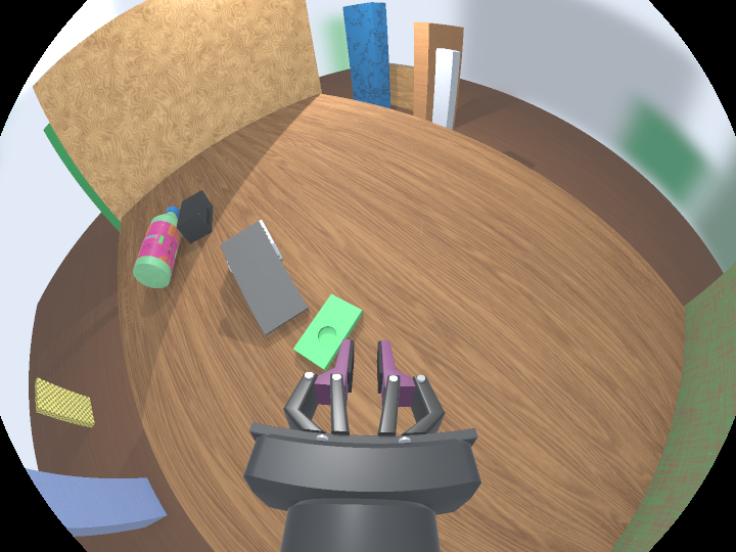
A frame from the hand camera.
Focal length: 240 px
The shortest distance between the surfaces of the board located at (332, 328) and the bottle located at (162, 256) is 25.3 cm.
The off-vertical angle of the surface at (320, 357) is 90 degrees.
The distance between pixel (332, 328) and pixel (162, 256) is 30.0 cm.
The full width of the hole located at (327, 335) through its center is 2.1 cm.
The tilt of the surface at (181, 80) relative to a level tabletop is 90 degrees.
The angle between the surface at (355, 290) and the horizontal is 0 degrees.
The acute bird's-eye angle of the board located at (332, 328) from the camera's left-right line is 60 degrees.
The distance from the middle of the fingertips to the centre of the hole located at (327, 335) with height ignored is 6.0 cm.
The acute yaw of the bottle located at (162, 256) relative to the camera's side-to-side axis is 76 degrees.
